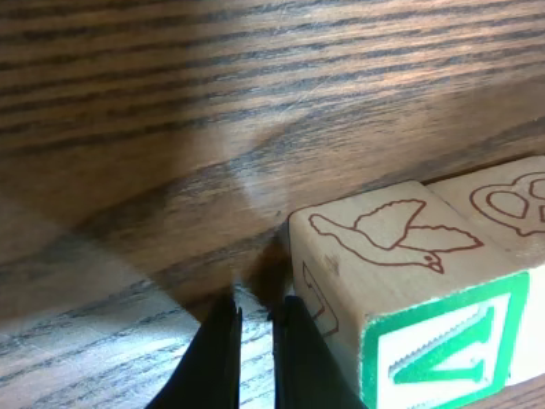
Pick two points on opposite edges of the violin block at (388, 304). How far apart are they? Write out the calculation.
Real size ~ 3.3 cm
Endpoints: (318, 323), (515, 272)
Size in pixels = sqrt((515 - 318)**2 + (323 - 272)**2) = 203 px
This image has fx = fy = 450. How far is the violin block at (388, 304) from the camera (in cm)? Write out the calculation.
Distance = focal length * real size / size in pixels = 450 * 3.3 / 203 = 7.3 cm
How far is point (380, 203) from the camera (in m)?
0.089
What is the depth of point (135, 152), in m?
0.075
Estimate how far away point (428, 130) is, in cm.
8.9
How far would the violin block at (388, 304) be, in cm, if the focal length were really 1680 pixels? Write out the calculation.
Distance = focal length * real size / size in pixels = 1680 * 3.3 / 203 = 27.3 cm
